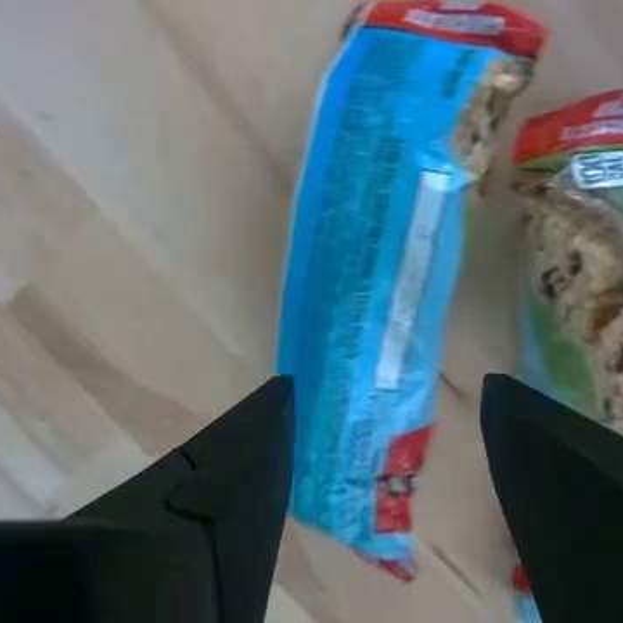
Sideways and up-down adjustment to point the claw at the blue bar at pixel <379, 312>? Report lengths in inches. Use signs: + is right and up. -0.2, 0.7
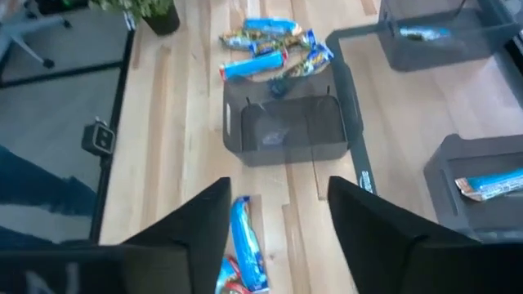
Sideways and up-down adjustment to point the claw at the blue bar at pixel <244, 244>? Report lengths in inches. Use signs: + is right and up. -1.3, -8.3
